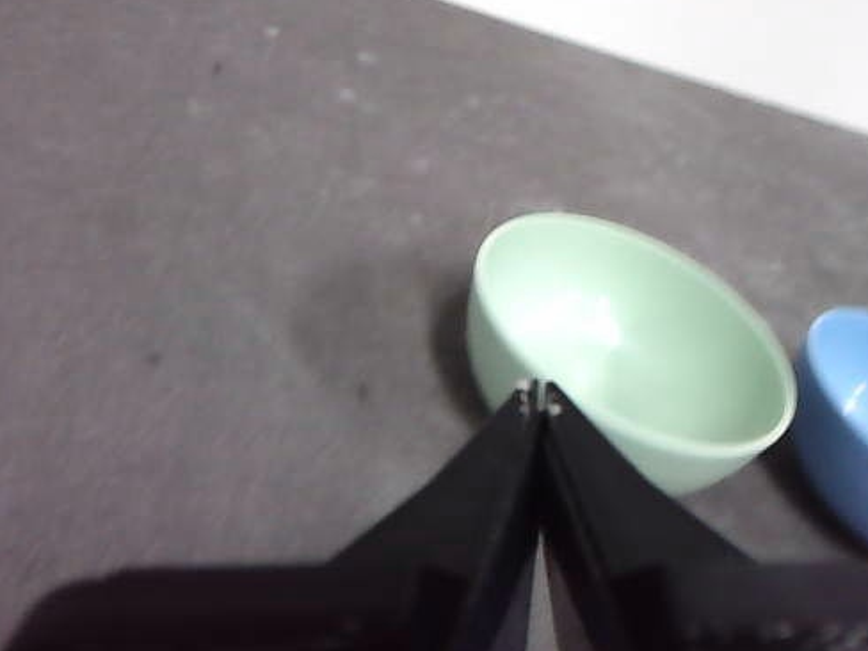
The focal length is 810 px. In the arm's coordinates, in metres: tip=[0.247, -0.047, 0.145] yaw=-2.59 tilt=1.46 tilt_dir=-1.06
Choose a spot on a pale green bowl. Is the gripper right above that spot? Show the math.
Pale green bowl: at (589, 306)
Spot straight below the gripper: below the picture
Gap right in the picture ≈ 0.063 m
Gap up in the picture ≈ 0.214 m
Picture right, in the arm's axes = (cos(yaw), sin(yaw)) = (cos(-2.59), sin(-2.59)) = (-0.852, -0.524)
Picture up, in the arm's axes = (-sin(yaw), cos(yaw)) = (0.524, -0.852)
Move = gap right × picture right + gap up × picture up = 0.063 × (-0.852, -0.524) + 0.214 × (0.524, -0.852) = (0.058, -0.215) m
Goal = tip + move = (0.247, -0.047) + (0.058, -0.215) = (0.305, -0.262) m
Length of the move = √(0.058² + (-0.215)²) = 0.223 m
Lined up (within 0.02 m)? 0.223 ≥ 0.02, so no
